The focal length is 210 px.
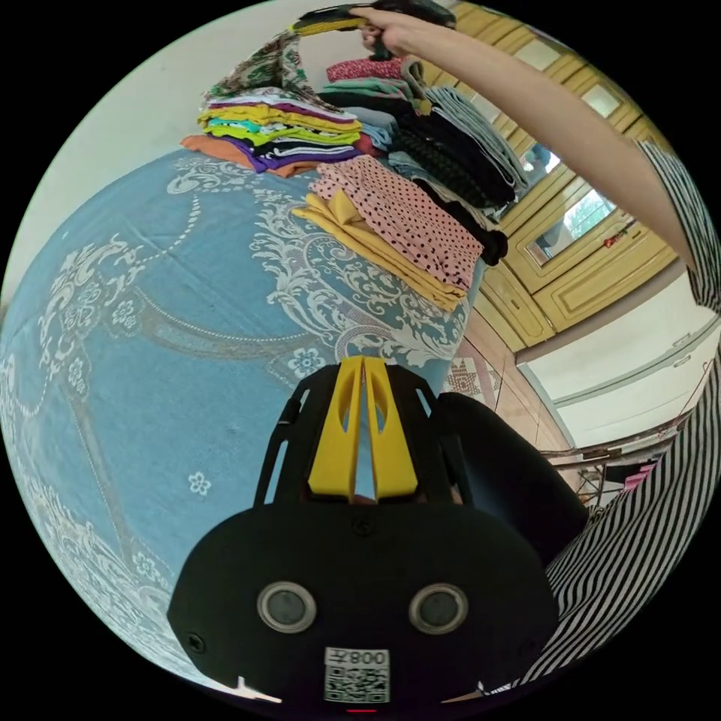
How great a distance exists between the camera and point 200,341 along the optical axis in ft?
0.736

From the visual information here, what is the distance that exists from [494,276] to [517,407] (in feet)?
3.914

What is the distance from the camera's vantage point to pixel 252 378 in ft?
0.782

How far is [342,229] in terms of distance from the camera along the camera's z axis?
0.358 m

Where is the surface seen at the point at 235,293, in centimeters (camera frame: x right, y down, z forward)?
(-18.4, -10.5, 26.3)

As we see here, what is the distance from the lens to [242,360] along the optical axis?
240mm

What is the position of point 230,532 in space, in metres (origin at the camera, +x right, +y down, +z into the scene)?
(-0.037, 0.047, 0.041)

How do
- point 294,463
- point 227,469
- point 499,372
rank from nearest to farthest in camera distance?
1. point 294,463
2. point 227,469
3. point 499,372

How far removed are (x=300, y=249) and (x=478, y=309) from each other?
5.388 ft

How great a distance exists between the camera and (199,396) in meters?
0.205

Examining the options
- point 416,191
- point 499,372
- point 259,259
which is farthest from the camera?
point 499,372

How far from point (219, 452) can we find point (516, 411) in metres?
2.136

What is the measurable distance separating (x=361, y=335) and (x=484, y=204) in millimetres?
681

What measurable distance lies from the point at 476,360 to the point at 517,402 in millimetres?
684

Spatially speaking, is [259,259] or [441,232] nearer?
[259,259]

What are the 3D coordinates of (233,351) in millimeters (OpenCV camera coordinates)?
(-164, -18, 239)

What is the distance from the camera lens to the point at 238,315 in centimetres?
25.6

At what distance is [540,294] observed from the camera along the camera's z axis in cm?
114.6

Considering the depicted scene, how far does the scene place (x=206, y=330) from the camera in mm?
232

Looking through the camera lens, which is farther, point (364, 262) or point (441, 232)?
point (441, 232)

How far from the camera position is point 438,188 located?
0.561 meters

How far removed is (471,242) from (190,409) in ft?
2.263

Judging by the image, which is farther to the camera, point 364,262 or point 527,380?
point 527,380
